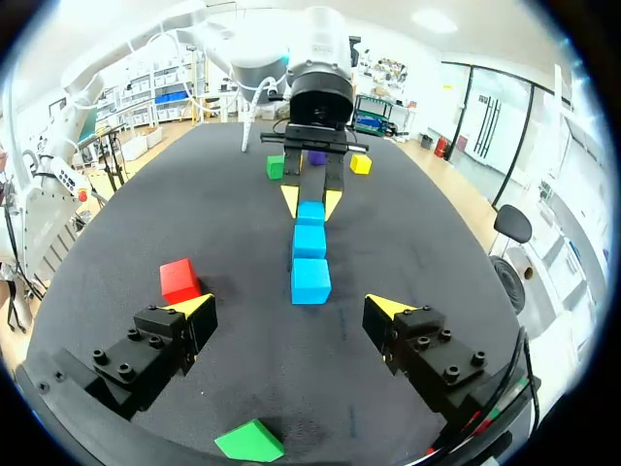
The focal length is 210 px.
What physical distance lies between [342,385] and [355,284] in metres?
0.101

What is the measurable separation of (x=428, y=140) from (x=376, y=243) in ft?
15.631

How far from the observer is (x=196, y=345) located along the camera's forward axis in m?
0.073

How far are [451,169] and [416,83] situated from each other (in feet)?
7.093

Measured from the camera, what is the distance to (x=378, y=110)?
348.8 cm

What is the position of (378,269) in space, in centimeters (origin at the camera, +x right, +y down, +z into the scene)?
(9.1, 4.8, 21.1)

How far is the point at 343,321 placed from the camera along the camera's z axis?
163mm

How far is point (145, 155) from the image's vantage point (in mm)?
2195

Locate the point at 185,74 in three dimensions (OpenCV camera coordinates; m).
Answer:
(-2.299, -3.142, 2.899)

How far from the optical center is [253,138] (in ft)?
1.573

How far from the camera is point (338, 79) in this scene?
16.1 centimetres

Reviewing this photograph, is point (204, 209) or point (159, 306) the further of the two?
point (204, 209)

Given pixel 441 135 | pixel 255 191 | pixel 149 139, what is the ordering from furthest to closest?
pixel 441 135 > pixel 149 139 > pixel 255 191

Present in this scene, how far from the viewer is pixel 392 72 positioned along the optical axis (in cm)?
312.1

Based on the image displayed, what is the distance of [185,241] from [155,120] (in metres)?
4.819

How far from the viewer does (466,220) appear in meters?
1.720

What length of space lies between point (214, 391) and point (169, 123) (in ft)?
16.155

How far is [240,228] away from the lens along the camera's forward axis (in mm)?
238

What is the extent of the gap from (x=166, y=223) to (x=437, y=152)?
4831mm

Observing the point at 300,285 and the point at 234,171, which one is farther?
the point at 234,171

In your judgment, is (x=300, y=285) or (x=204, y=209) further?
(x=204, y=209)

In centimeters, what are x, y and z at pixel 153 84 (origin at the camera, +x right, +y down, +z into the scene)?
(-321.7, -317.3, 291.6)

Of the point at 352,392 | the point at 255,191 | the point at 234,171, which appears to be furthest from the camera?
the point at 234,171
